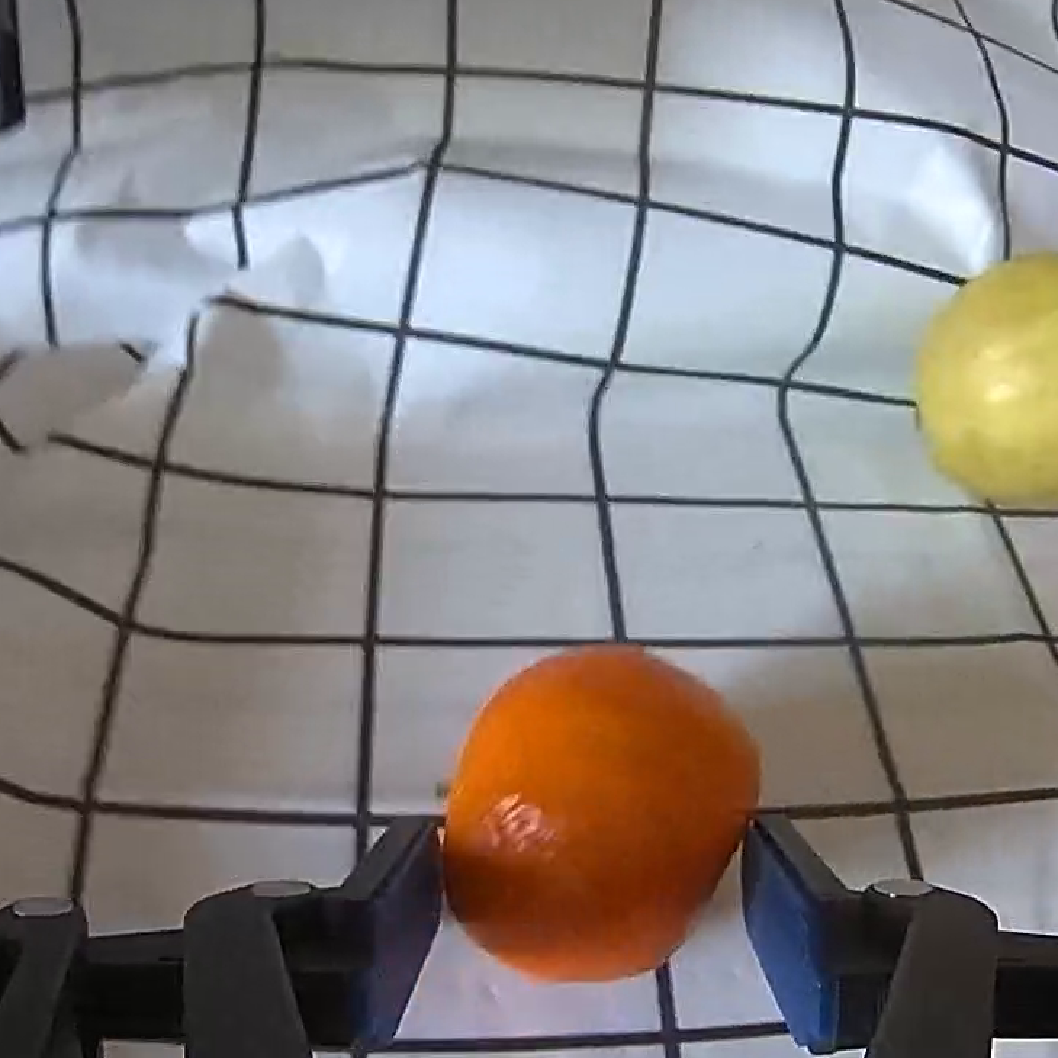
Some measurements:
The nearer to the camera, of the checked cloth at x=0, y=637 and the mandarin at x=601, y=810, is the mandarin.
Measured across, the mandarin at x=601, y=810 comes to 0.037m.
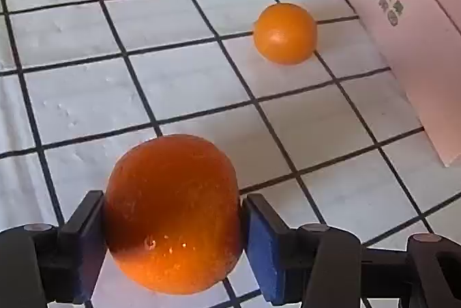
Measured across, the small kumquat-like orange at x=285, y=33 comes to 0.030m.
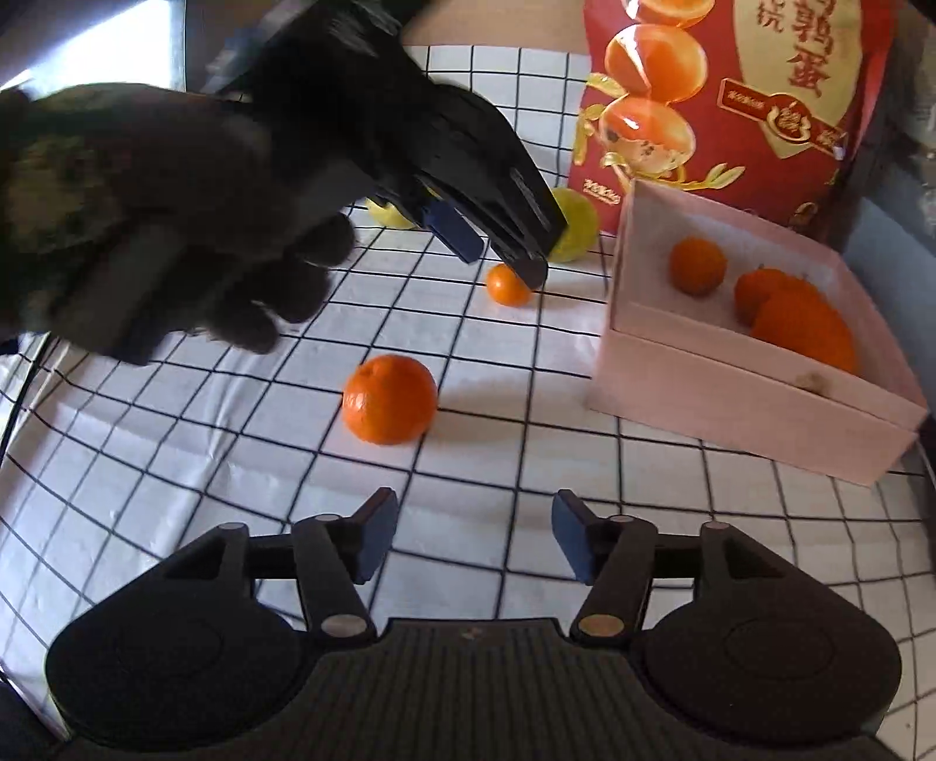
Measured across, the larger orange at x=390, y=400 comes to 0.043m.
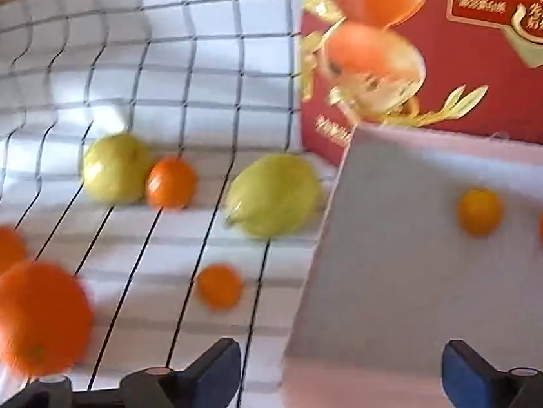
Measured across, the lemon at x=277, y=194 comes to 0.070m.
